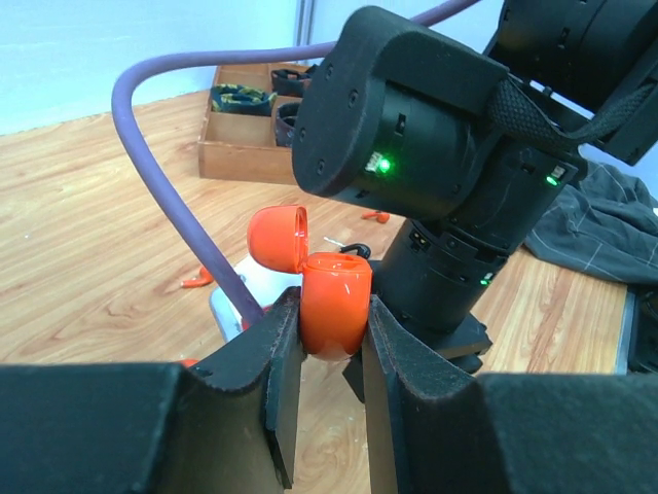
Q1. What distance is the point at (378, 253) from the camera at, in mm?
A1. 443 mm.

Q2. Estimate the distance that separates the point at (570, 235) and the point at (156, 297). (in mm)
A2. 473 mm.

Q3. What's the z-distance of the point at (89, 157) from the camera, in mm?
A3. 488 mm.

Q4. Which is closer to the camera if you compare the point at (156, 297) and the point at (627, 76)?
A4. The point at (627, 76).

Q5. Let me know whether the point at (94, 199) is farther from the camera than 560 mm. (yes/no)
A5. No.

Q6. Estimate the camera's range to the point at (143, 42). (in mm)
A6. 613 mm.

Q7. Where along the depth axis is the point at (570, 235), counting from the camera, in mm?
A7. 493 mm.

